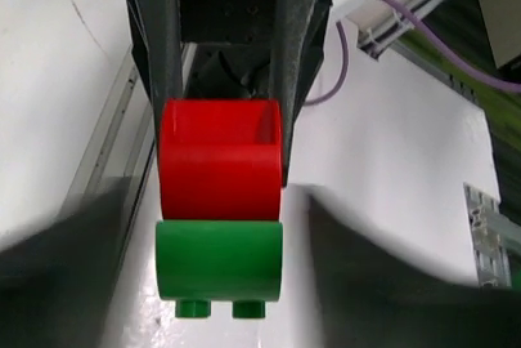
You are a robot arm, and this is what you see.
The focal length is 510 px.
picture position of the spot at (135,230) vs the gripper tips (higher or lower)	lower
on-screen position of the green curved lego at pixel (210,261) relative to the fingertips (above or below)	below
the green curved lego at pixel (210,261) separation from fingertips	26 millimetres
